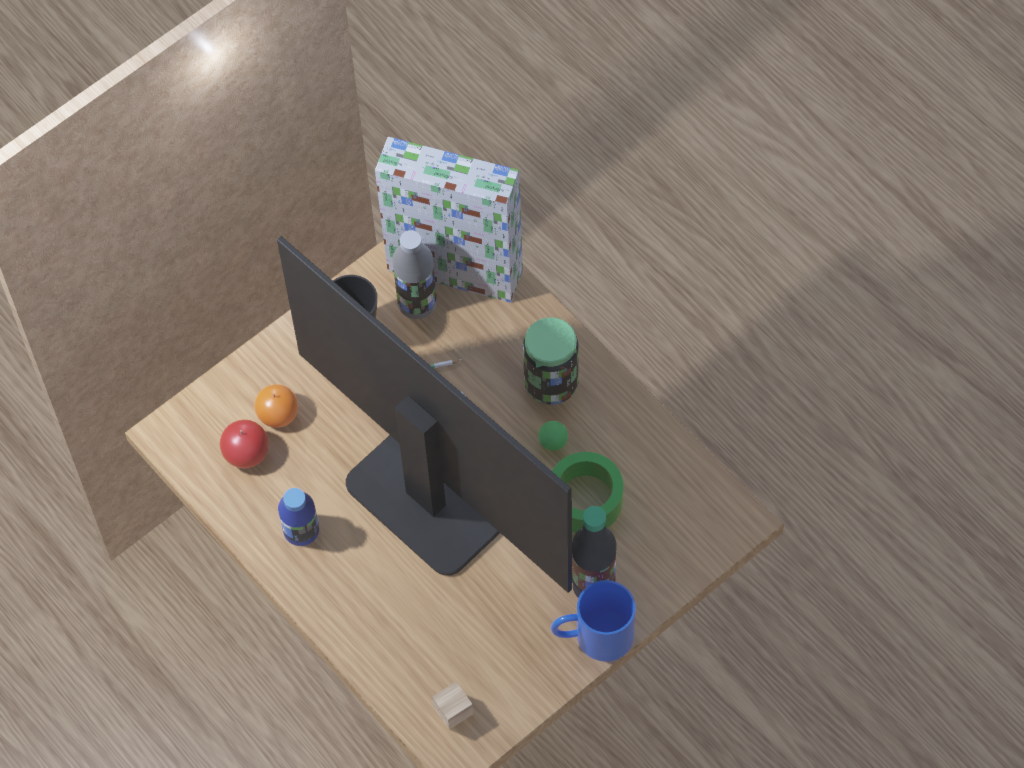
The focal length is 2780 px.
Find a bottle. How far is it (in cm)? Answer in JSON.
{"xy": [414, 277], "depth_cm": 396.2}
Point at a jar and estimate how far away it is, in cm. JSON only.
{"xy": [551, 361], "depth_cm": 388.9}
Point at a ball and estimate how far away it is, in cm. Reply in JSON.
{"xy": [553, 435], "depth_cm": 393.7}
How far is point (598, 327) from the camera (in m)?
5.04
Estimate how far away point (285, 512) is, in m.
3.84
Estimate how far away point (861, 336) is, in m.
5.01
